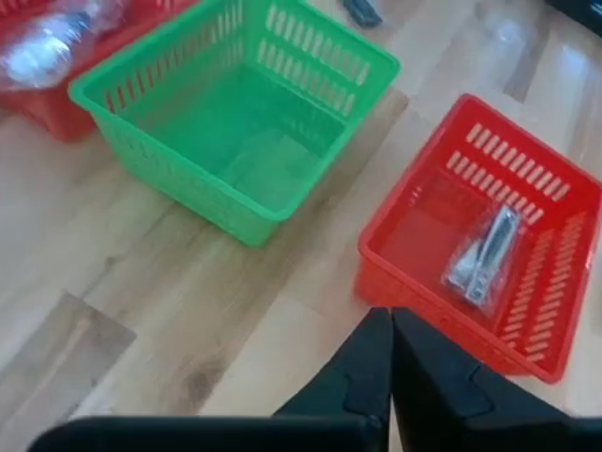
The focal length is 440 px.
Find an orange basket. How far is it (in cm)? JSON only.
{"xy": [483, 164], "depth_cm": 30.6}
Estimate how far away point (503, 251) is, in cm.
29.6
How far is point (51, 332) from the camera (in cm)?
20.1
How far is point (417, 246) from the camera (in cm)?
29.0
